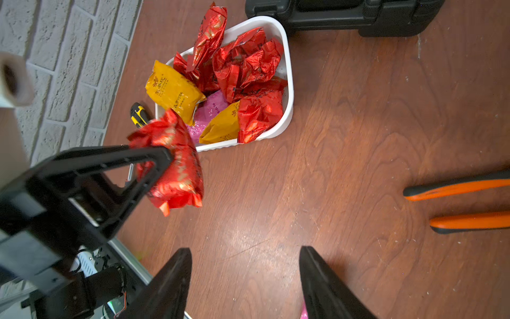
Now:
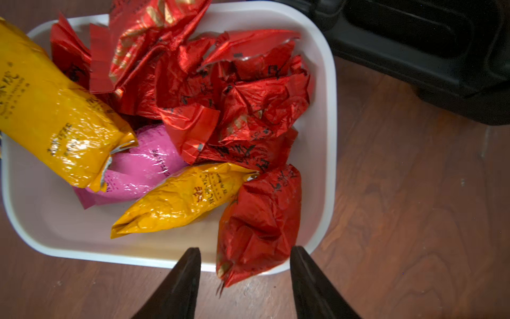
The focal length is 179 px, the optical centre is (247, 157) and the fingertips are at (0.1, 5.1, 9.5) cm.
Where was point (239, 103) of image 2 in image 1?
[247, 66]
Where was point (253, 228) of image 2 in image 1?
[251, 116]
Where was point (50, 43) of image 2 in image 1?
[173, 64]
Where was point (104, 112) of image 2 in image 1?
[193, 85]
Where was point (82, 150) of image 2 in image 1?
[186, 103]
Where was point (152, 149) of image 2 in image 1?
[213, 103]
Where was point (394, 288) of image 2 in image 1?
[369, 162]
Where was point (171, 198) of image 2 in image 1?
[220, 120]
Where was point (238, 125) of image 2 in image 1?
[247, 75]
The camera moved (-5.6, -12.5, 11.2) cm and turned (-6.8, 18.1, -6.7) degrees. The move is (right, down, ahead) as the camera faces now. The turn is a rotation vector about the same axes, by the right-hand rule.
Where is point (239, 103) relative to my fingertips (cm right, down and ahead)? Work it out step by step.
In image 1: (247, 66)
Lens distortion: small, but non-square pixels can throw off triangulation
Depth ~ 12.8 cm
Right of the camera ~ -0.5 cm
Down from the camera ~ -3.6 cm
Offset = (right, down, depth) - fingertips = (-0.5, -3.6, 12.8) - (0.1, 5.1, 9.5) = (-0.6, -8.7, 3.3) cm
Between the fingers? no
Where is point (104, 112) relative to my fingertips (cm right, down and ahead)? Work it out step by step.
In image 1: (193, 85)
Lens distortion: small, but non-square pixels can throw off triangulation
Depth ~ 13.0 cm
Right of the camera ~ -10.3 cm
Down from the camera ~ -3.0 cm
Offset = (right, down, depth) - fingertips = (-10.3, -3.0, 13.0) - (0.1, 5.1, 9.5) = (-10.4, -8.1, 3.5) cm
Between the fingers? no
